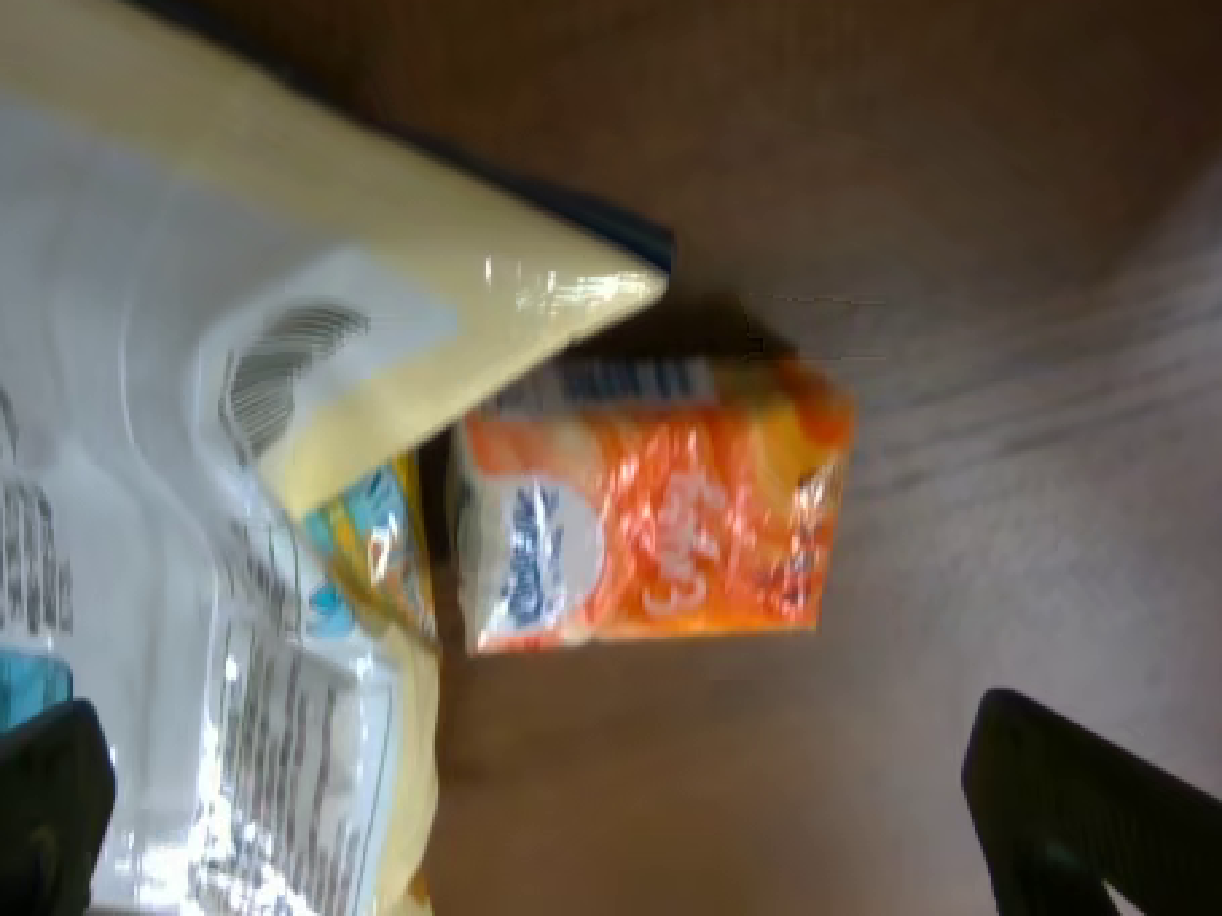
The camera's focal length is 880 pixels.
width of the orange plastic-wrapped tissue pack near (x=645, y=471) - 7.4cm
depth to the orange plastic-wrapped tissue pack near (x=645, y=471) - 15.9cm
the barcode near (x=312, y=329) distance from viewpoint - 11.1cm
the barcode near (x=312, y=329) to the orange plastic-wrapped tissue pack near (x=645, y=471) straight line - 7.1cm
